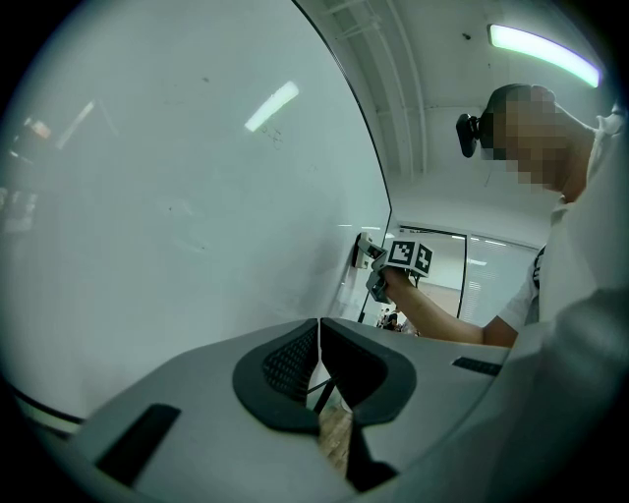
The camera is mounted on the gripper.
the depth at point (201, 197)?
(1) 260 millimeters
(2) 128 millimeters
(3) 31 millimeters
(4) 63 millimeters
(2)
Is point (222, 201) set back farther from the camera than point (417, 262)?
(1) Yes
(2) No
(2)
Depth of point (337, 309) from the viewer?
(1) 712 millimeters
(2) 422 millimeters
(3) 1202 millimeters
(2)
